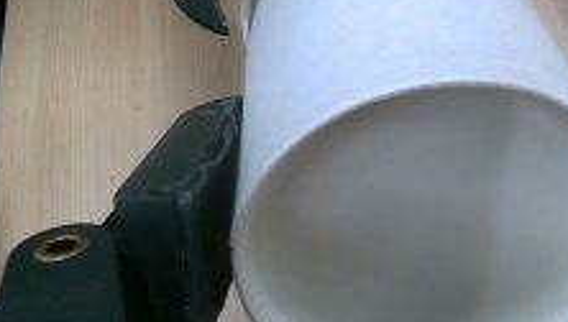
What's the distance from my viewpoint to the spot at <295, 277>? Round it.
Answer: 8cm
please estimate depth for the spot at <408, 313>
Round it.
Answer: 8cm
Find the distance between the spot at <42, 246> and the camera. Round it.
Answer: 7cm
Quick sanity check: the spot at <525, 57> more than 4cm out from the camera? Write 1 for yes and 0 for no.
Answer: 1
